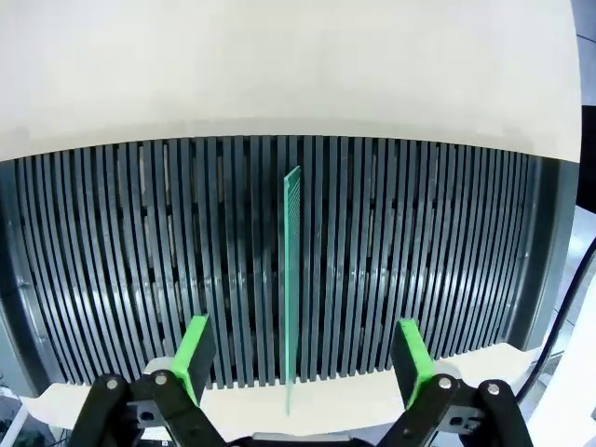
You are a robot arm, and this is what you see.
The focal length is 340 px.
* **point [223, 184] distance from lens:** 19.4 centimeters
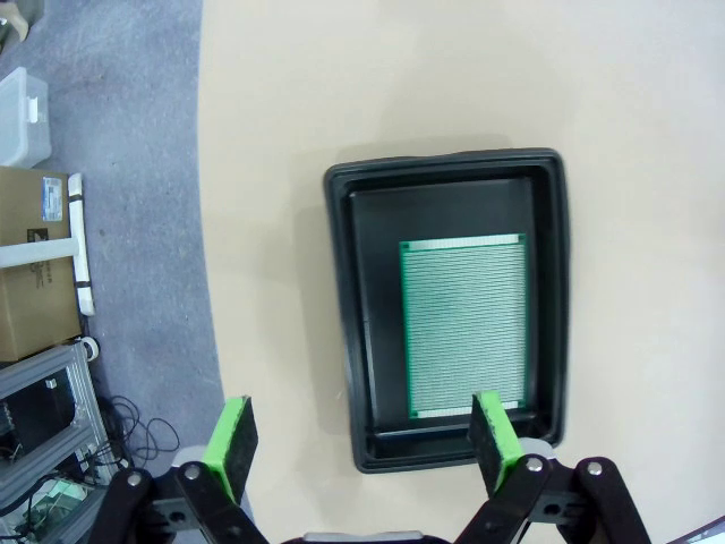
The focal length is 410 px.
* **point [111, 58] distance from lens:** 107.3 centimeters
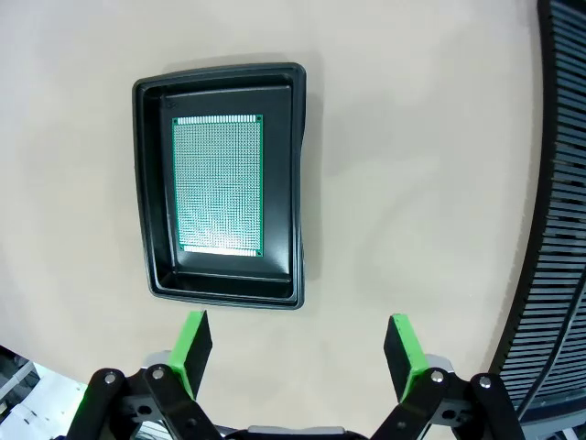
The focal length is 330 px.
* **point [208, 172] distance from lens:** 26.9 centimeters
